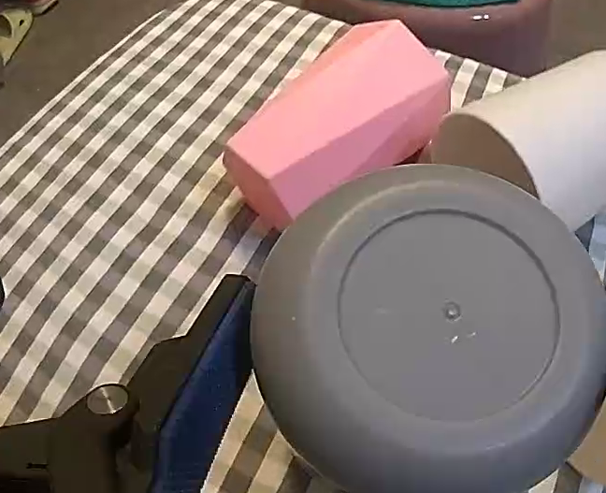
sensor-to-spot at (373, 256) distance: 98 mm
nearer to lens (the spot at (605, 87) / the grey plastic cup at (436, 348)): The grey plastic cup at (436, 348)
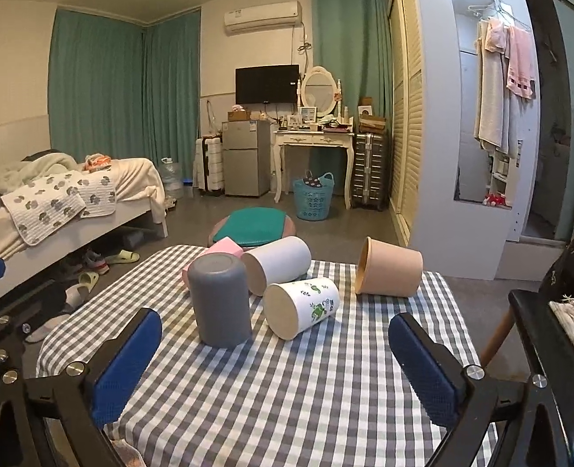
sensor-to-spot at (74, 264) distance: 1267 mm
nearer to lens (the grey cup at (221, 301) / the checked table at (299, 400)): The checked table
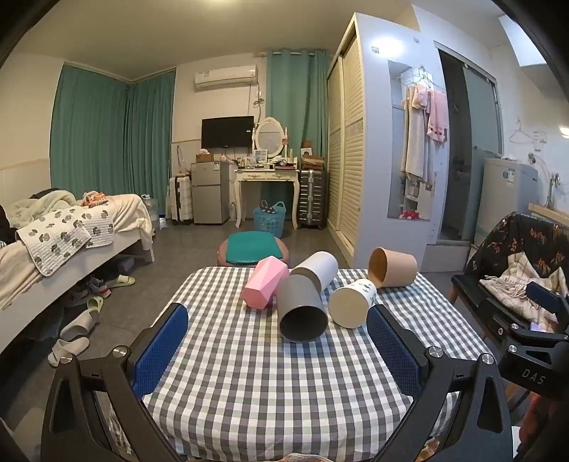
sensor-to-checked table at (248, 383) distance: 227 mm
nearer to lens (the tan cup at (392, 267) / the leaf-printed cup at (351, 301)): The leaf-printed cup
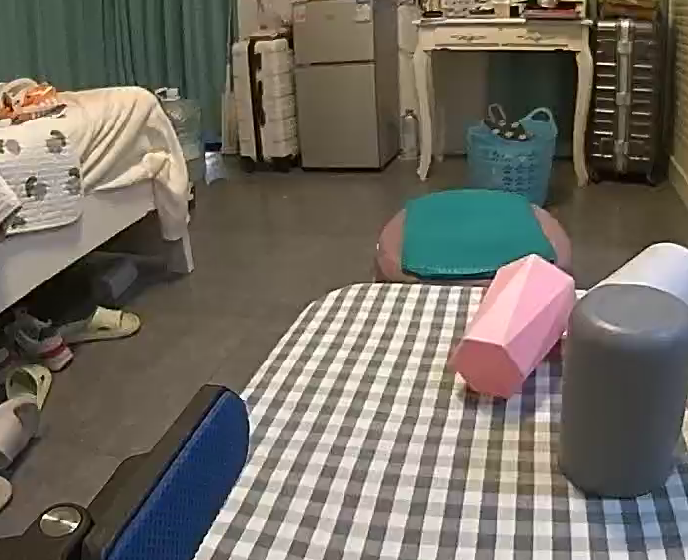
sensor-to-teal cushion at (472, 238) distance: 760 mm
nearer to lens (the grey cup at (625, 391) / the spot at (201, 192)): The grey cup at (625, 391)
